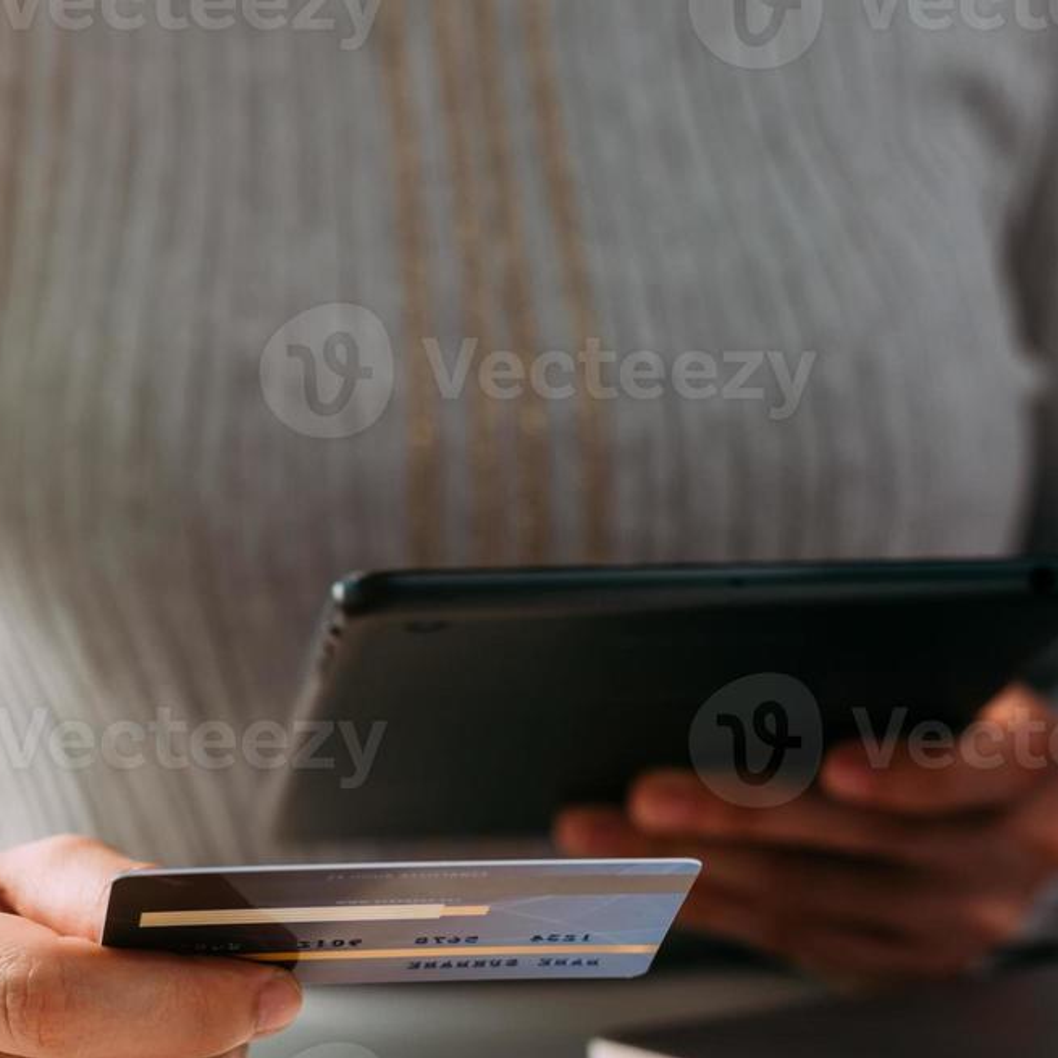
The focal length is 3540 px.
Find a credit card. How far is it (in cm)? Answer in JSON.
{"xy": [409, 918], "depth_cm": 52.7}
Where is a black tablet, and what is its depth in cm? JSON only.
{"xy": [638, 680], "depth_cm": 68.9}
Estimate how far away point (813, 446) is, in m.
0.90
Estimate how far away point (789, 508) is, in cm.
90.6
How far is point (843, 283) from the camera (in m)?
0.91
